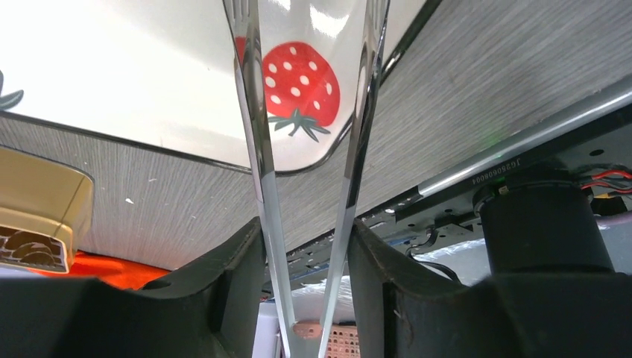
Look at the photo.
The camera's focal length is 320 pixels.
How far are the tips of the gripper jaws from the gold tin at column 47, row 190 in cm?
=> 22.7 cm
